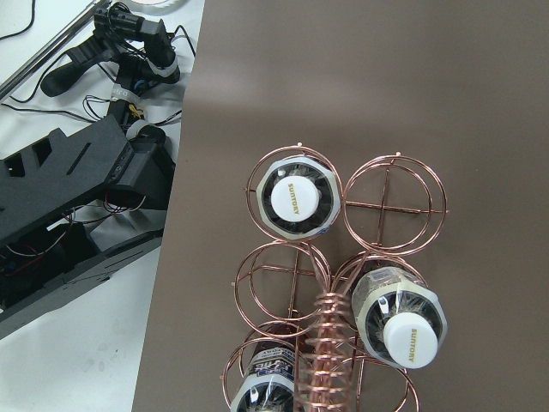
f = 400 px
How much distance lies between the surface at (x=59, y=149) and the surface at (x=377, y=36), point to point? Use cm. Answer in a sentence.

The surface at (x=377, y=36) lies at a distance from the surface at (x=59, y=149) of about 41.6 cm.

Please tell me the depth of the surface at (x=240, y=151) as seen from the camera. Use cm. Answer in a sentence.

From where the picture was taken, the surface at (x=240, y=151) is about 48.3 cm away.

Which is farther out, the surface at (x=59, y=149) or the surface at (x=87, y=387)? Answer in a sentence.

Between the surface at (x=59, y=149) and the surface at (x=87, y=387), the object deeper in the scene is the surface at (x=87, y=387).

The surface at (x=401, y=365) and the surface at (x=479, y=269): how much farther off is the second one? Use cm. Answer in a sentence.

The range offset of the surface at (x=479, y=269) beyond the surface at (x=401, y=365) is 19.7 cm.

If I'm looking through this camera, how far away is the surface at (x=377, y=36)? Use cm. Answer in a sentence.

The z-distance from the camera to the surface at (x=377, y=36) is 45.9 cm.

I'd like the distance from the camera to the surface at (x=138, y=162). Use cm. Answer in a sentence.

The surface at (x=138, y=162) has a depth from the camera of 48.3 cm.

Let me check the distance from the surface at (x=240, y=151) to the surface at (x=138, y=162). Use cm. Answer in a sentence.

Measured in 3D, the distance from the surface at (x=240, y=151) to the surface at (x=138, y=162) is 12.4 cm.

